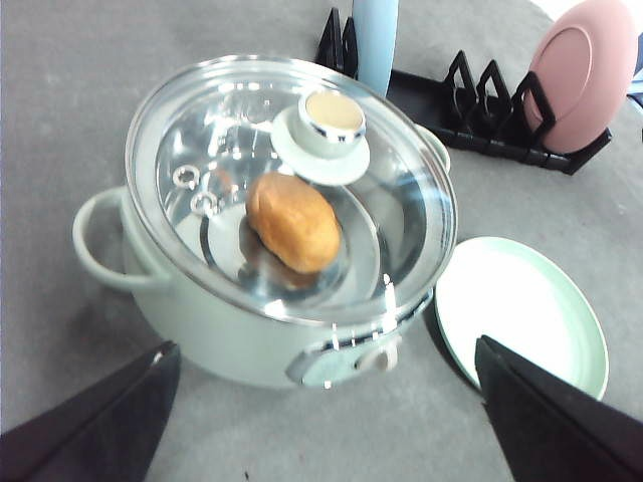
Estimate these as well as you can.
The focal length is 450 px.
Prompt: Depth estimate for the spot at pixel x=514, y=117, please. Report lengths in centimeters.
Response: Roughly 68.9 cm from the viewpoint.

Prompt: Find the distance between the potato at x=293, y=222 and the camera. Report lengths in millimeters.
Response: Somewhere near 359 mm.

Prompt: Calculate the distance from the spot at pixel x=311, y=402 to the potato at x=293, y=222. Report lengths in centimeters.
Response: Looks like 15.4 cm.

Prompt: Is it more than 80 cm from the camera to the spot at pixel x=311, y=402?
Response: no

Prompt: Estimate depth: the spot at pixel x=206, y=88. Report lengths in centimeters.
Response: 35.7 cm, roughly.

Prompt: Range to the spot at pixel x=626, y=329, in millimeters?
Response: About 560 mm from the camera.

